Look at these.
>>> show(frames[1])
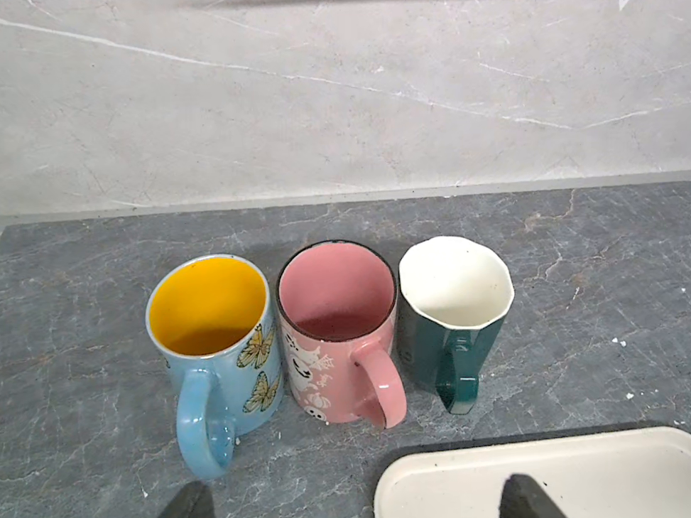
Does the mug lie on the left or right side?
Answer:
left
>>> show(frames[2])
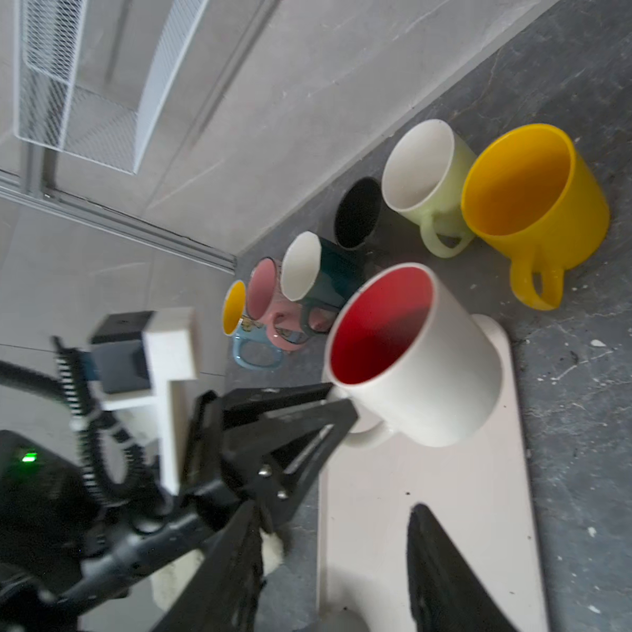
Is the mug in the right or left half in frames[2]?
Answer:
right
